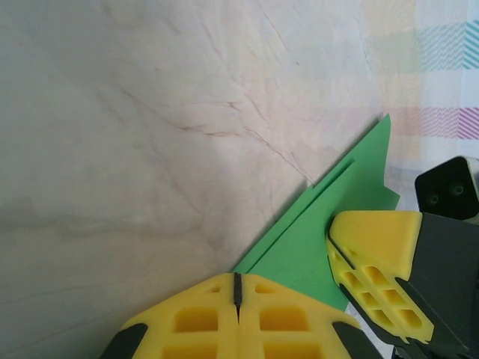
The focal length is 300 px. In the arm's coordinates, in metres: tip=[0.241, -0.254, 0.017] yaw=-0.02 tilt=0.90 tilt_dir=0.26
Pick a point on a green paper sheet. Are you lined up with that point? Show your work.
Green paper sheet: pixel (290, 256)
Where the gripper would land if it went straight down: (226, 286)
Error right in the picture ≈ 0.040 m
Error up in the picture ≈ -0.005 m (as if seen from straight overhead; perspective puts the point's pixel above the landing spot)
Picture right, in the arm's axes = (cos(yaw), sin(yaw)) = (cos(-0.02), sin(-0.02)) = (1.000, -0.020)
Picture up, in the arm's axes = (-sin(yaw), cos(yaw)) = (0.020, 1.000)
Move = error right × picture right + error up × picture up = 0.040 × (1.000, -0.020) + (-0.005) × (0.020, 1.000) = (0.040, -0.006) m
Goal = tip + move = (0.241, -0.254) + (0.040, -0.006) = (0.281, -0.260) m
Length of the move = √(0.040² + (-0.006)²) = 0.040 m
Lined up (within 0.02 m)? 0.040 ≥ 0.02, so no
